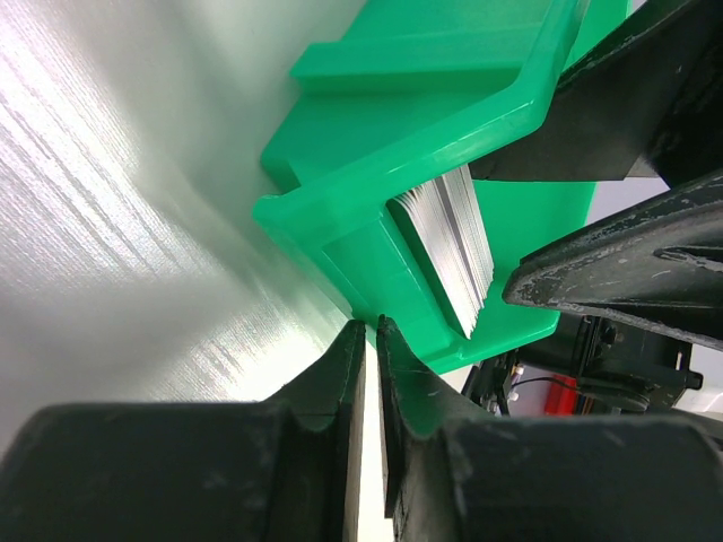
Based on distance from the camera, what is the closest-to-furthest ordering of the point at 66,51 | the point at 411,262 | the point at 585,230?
the point at 66,51 → the point at 585,230 → the point at 411,262

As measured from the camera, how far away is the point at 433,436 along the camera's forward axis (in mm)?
41

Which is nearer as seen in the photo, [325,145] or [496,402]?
[325,145]

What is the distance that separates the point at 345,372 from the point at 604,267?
65mm

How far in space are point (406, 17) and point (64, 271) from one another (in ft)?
0.410

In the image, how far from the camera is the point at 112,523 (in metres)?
0.029

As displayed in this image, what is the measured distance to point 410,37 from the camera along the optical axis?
0.379 ft

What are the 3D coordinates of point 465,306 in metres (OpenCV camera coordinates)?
(0.037, 0.013, 0.165)

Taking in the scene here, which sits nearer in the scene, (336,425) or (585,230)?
(336,425)

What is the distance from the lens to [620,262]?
10.1 centimetres

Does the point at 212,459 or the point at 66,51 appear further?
the point at 66,51

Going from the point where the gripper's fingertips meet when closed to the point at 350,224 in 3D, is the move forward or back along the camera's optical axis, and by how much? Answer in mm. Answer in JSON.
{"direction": "back", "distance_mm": 43}

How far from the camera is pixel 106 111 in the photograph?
0.093 metres

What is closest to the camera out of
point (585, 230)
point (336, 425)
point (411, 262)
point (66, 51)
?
point (336, 425)

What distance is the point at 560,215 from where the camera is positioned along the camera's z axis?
202 mm

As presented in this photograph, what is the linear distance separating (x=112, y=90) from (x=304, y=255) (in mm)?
55

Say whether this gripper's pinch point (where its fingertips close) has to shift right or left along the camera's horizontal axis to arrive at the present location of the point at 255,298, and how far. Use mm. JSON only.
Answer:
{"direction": "left", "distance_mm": 37}

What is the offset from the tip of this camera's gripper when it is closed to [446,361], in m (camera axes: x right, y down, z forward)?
(0.032, 0.018, 0.032)

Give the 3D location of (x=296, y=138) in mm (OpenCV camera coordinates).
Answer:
(-20, -38, 126)

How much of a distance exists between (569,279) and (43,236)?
0.382ft

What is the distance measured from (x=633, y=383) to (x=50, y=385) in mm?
402

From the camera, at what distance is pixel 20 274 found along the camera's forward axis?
0.281 feet

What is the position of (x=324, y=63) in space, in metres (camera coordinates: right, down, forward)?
(-0.012, -0.059, 0.125)

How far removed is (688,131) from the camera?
0.145 m

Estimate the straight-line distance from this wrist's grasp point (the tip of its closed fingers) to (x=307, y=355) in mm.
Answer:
37

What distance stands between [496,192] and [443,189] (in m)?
0.086

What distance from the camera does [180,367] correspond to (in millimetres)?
122
